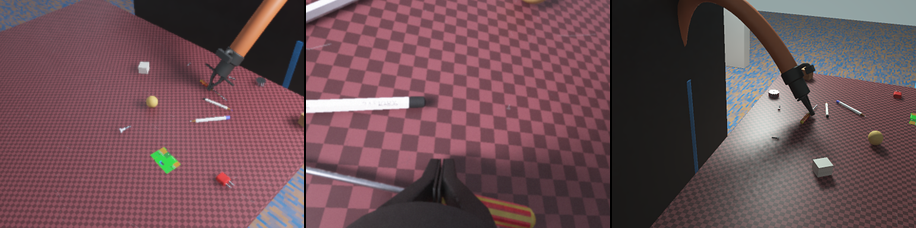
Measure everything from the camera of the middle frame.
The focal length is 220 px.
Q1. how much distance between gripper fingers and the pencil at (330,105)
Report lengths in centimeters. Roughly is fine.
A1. 8 cm

